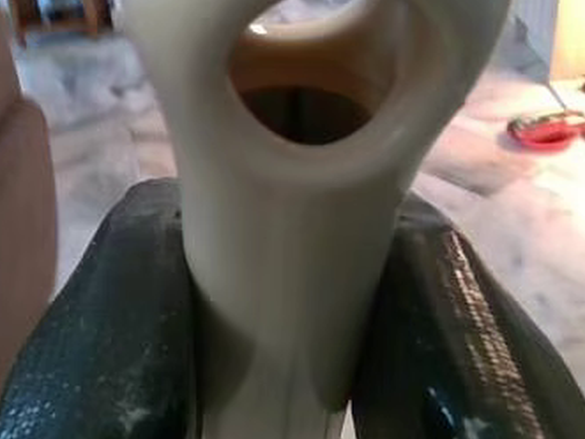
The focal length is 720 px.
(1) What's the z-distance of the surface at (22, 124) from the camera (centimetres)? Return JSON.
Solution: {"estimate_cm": 102.4}
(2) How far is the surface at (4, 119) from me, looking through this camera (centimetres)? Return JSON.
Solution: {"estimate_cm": 99.0}
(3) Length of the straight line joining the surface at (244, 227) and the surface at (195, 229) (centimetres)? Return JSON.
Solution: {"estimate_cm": 0.6}
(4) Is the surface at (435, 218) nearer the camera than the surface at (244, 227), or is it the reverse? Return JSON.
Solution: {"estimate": "surface at (244, 227)"}
